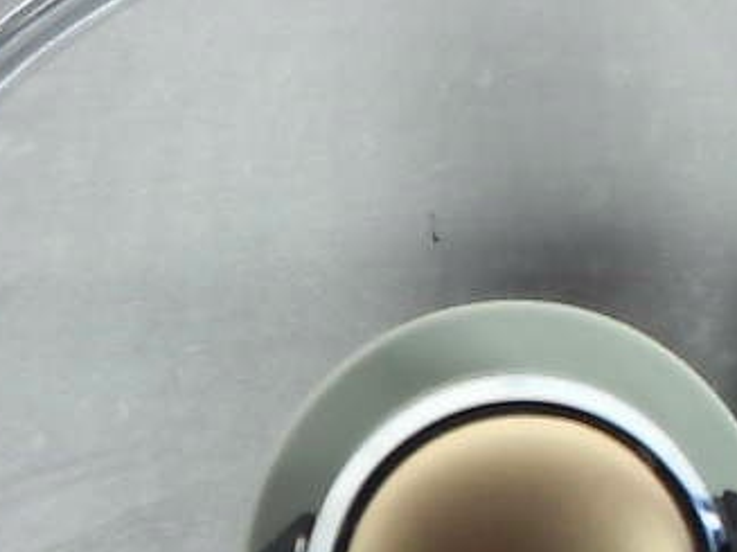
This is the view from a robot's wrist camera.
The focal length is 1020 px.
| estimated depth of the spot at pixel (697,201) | 464 millimetres |
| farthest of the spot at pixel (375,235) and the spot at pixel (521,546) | the spot at pixel (375,235) |
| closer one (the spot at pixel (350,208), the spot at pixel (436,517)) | the spot at pixel (436,517) |
